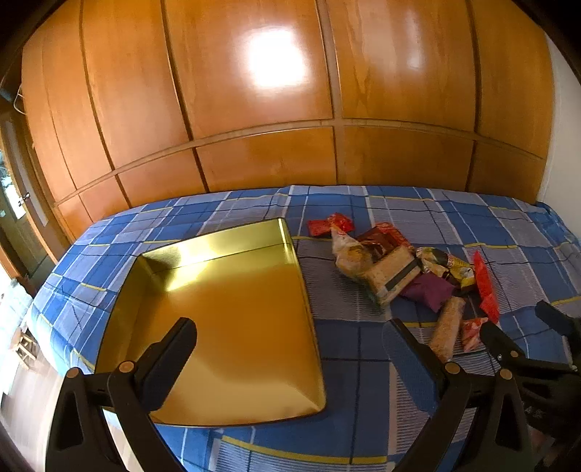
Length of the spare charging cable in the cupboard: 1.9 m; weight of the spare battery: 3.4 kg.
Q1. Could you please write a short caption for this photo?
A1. Two black robot grippers face a table with a blue checked cloth, a gold container and a pile of wrapped snacks.

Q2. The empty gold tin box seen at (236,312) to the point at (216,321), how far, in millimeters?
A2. 29

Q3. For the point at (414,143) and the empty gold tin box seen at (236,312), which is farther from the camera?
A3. point at (414,143)

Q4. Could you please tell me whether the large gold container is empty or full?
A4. It is empty.

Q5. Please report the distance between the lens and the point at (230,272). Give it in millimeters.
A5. 342

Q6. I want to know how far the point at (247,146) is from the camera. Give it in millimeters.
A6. 517

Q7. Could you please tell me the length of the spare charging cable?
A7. The spare charging cable is 1.9 m long.

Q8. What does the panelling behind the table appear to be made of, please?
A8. It appears to be made of glossy, varnished wood.

